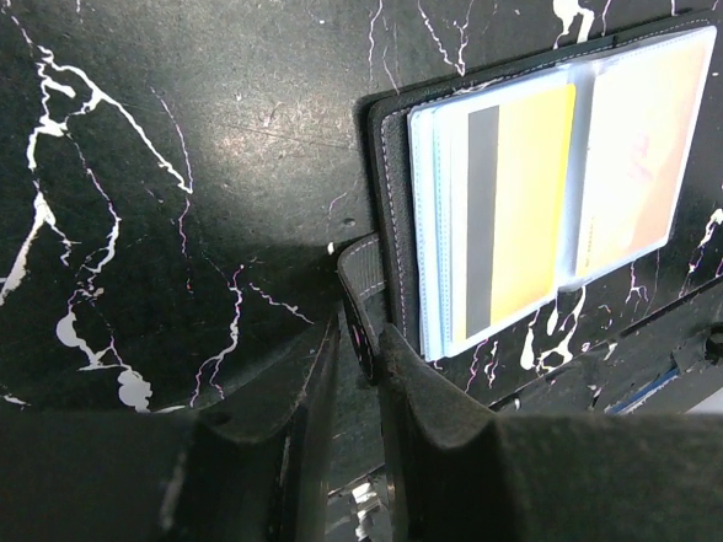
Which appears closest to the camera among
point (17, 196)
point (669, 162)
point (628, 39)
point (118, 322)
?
point (17, 196)

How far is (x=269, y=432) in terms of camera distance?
68 millimetres

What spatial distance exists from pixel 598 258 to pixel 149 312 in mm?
178

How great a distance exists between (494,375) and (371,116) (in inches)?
5.69

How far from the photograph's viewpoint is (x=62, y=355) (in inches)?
4.88

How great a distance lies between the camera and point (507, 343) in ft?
0.72

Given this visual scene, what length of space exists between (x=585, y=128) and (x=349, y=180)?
0.09 m

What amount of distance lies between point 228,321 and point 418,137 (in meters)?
0.08

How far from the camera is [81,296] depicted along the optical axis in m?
0.12

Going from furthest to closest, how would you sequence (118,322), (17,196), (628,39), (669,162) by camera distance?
(669,162)
(628,39)
(118,322)
(17,196)

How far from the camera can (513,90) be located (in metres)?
0.15

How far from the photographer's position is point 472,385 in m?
0.22

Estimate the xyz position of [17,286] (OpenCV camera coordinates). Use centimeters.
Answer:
(-8.1, 0.4, 11.2)

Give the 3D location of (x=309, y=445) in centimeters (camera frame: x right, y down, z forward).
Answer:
(-0.9, 3.0, 8.3)

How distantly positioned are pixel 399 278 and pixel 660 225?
13.8 centimetres

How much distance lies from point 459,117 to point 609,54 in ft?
0.22

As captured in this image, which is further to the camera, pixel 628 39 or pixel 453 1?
pixel 628 39

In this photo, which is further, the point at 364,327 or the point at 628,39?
the point at 628,39

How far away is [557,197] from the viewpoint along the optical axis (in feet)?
0.58

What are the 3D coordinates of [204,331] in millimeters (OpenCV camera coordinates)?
(-46, 18, 142)

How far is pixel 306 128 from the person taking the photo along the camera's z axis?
13.0 centimetres

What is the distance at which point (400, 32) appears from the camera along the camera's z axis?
0.13 metres

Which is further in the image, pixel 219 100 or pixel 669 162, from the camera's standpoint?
pixel 669 162
